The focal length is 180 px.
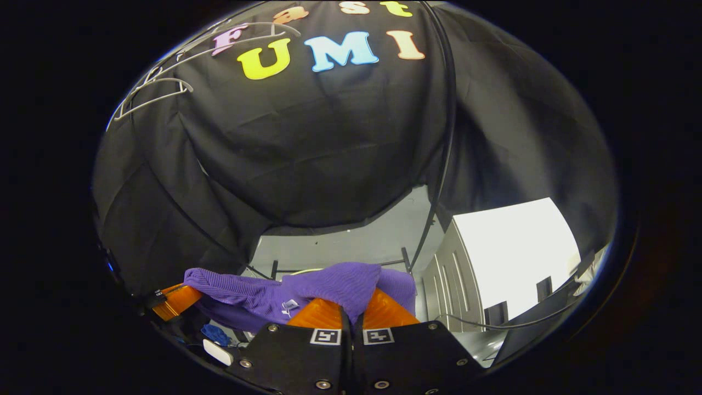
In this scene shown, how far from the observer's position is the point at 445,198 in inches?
41.16

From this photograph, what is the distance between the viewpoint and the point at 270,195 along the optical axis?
94.6 centimetres

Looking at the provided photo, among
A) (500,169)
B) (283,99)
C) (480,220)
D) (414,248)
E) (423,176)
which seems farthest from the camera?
(423,176)

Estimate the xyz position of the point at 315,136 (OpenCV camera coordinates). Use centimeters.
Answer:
(-18.3, -36.3, 79.2)

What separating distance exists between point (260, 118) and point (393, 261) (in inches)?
42.44

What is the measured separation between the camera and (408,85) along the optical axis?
68.8 cm

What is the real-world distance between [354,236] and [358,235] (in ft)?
0.08

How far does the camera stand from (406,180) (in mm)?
1041

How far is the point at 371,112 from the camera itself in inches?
30.10

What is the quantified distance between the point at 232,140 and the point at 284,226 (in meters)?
0.71

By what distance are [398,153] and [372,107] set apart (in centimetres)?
32.3

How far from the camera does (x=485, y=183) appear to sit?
25.88 inches

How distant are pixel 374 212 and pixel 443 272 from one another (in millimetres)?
695

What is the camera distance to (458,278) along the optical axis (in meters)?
0.35

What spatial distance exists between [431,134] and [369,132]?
0.39 metres

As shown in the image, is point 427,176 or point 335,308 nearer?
point 335,308

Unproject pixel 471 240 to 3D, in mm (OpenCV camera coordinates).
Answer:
(284, 105, 339)

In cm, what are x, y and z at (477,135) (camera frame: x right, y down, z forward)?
(58.4, -35.0, 61.2)

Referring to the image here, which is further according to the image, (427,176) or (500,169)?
(427,176)

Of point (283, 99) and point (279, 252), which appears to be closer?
point (283, 99)

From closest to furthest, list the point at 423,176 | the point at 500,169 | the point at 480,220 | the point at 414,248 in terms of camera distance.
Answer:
the point at 480,220 → the point at 500,169 → the point at 414,248 → the point at 423,176

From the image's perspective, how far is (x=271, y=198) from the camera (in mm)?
959

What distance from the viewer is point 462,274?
1.088 ft
